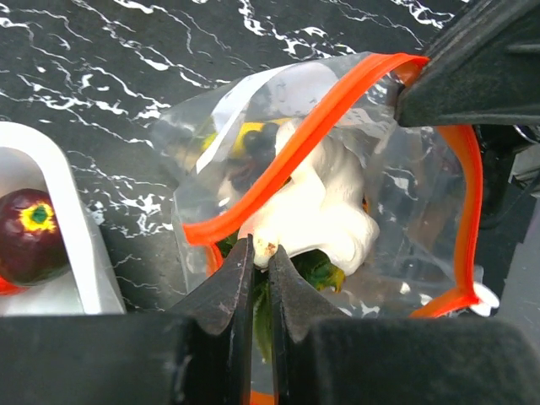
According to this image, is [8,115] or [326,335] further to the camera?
[8,115]

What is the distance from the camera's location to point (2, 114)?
374mm

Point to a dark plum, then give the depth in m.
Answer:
(21, 237), 0.244 m

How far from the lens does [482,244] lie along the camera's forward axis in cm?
43.1

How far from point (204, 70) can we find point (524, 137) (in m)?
0.363

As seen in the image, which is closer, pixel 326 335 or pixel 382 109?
pixel 326 335

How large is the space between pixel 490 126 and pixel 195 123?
34.2 centimetres

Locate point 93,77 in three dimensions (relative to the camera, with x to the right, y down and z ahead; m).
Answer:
(-0.193, -0.137, 0.395)

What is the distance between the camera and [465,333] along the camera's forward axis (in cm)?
3.2

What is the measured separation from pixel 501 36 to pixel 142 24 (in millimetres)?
407

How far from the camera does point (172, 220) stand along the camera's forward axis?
374 mm

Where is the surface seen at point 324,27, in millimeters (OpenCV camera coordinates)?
(67, -217, 452)

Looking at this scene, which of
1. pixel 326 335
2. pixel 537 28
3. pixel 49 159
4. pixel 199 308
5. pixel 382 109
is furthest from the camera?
pixel 49 159

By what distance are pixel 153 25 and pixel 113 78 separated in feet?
0.257

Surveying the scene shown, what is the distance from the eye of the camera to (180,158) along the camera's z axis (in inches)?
15.33

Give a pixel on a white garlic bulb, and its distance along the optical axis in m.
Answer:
(324, 207), 0.165 m

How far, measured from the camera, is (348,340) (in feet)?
0.105

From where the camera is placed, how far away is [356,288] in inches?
15.36

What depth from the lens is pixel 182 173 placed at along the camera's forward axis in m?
0.387

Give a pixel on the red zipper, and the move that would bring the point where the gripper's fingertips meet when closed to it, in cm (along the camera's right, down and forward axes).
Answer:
(311, 135), offset (1.7, -4.2, -3.2)
